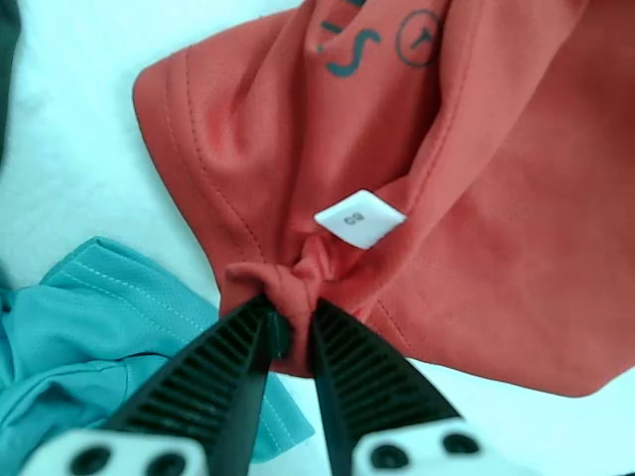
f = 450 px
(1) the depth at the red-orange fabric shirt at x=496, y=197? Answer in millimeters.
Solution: 148 millimeters
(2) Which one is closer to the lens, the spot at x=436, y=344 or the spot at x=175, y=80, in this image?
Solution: the spot at x=175, y=80
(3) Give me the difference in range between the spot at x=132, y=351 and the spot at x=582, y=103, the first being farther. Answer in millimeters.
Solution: 25 millimeters
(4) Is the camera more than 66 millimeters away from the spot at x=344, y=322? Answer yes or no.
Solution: yes
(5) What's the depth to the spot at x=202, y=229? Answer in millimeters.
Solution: 147 millimeters
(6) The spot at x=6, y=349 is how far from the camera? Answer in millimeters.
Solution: 154 millimeters
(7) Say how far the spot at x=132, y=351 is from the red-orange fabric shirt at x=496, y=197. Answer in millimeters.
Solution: 138 millimeters
